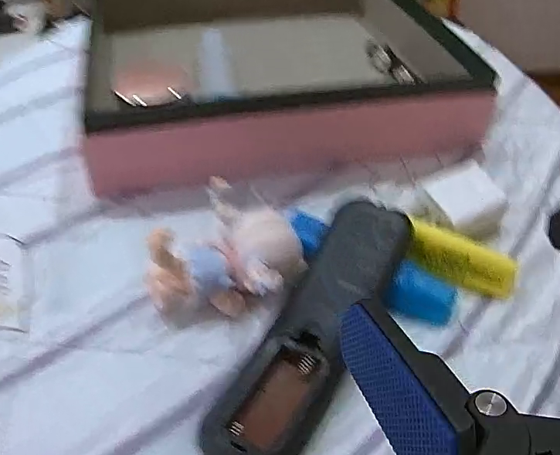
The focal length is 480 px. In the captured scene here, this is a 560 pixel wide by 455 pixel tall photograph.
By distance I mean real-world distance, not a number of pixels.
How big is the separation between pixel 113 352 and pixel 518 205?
267 millimetres

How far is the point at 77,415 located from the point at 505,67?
18.36 inches

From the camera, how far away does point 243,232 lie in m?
0.23

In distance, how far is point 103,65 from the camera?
33.8 centimetres

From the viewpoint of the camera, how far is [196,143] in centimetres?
26.8

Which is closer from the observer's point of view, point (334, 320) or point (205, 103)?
point (334, 320)

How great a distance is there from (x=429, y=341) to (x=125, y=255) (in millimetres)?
166

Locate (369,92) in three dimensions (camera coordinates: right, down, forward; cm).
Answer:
(5.7, -7.8, 27.7)

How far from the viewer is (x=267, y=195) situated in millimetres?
288

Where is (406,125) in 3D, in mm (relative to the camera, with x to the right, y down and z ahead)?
(86, -63, 303)

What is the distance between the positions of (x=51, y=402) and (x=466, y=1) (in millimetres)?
1722

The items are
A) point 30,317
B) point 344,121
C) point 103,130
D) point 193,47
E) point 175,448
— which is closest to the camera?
point 175,448

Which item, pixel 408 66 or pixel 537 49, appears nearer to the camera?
pixel 408 66

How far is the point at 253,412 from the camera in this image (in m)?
0.19

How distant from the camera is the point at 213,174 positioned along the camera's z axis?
0.29 m

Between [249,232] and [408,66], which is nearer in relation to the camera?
[249,232]

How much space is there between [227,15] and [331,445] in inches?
15.45

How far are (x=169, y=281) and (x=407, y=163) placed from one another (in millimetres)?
186

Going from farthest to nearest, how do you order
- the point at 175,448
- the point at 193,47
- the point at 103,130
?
1. the point at 193,47
2. the point at 103,130
3. the point at 175,448

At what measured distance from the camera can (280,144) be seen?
0.28 m

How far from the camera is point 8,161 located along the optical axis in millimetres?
282

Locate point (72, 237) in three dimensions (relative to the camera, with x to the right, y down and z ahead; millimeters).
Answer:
(-114, 7, 247)

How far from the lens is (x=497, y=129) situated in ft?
1.17
